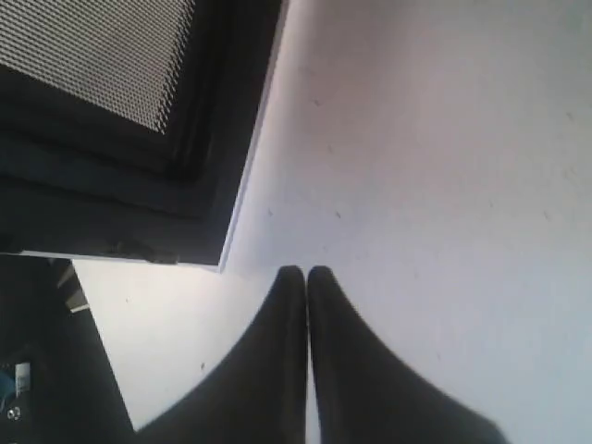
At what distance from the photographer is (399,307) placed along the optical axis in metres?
0.258

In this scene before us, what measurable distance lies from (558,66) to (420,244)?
0.399 feet

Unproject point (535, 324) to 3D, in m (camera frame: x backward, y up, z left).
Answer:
(-0.226, -0.060, -0.118)

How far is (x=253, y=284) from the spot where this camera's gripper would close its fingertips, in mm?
180

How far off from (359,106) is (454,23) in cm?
7.4

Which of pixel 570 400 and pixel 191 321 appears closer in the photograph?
pixel 570 400

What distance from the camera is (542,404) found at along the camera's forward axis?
0.219 metres

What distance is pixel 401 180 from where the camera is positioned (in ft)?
0.892

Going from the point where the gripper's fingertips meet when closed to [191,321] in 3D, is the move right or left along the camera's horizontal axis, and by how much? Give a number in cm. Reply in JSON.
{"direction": "left", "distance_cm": 7.0}

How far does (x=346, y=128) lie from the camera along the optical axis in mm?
296

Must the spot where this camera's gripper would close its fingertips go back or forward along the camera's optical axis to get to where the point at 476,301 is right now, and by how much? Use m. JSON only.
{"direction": "forward", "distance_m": 0.121}

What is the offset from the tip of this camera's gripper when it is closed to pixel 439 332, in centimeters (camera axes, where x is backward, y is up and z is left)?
(-12.6, -3.8, -7.9)

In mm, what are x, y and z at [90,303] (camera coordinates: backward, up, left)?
(-355, -79, 158)

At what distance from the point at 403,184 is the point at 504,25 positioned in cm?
10.8

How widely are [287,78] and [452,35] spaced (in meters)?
0.112

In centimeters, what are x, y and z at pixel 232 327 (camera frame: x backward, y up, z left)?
(-29.6, -8.2, 4.0)

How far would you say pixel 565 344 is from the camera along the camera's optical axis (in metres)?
0.220

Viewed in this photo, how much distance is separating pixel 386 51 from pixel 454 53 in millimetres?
43

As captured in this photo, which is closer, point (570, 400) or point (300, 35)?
point (570, 400)

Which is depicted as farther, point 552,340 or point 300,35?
point 300,35

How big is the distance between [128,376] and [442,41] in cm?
30.6

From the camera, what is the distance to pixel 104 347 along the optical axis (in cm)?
33.8

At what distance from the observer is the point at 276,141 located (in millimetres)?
316

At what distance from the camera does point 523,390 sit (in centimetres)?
22.4

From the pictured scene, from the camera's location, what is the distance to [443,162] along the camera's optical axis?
26.4cm
